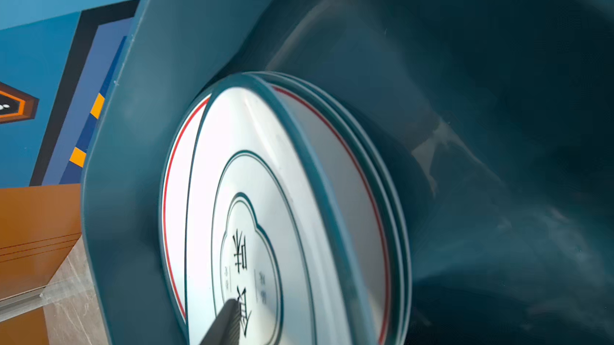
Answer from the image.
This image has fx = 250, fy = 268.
fingertips to the bin at [506, 149] = right 8.3 cm; up 5.4 cm; forward 2.3 cm
